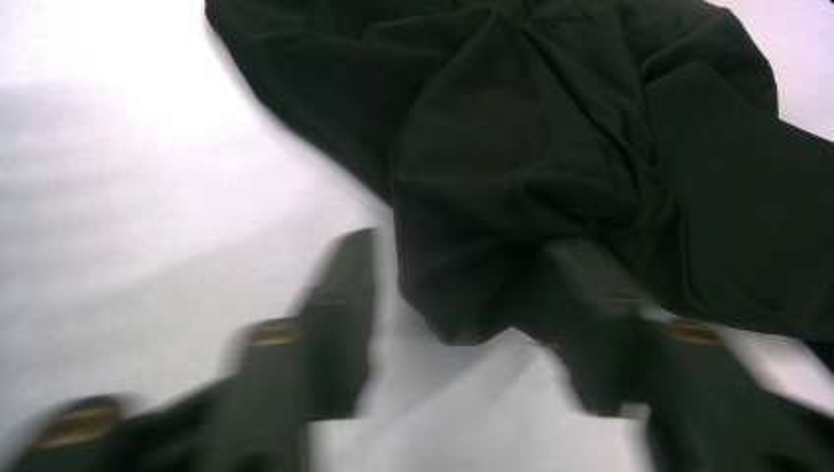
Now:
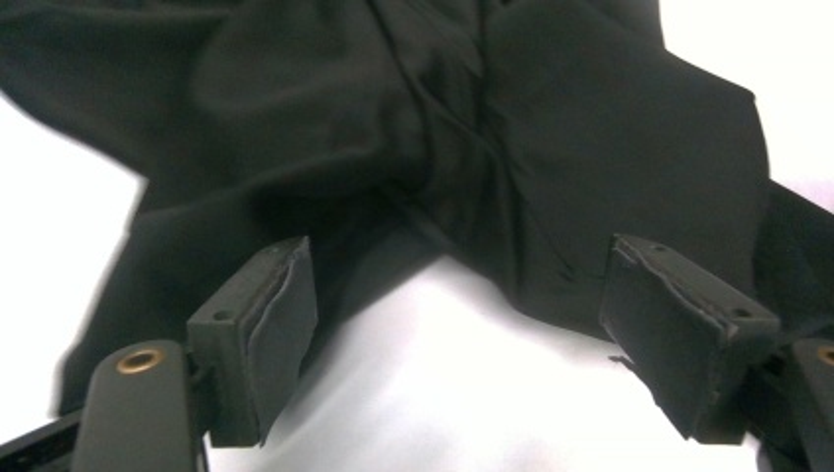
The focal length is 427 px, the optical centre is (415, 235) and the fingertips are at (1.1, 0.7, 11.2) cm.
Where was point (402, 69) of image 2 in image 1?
[599, 126]
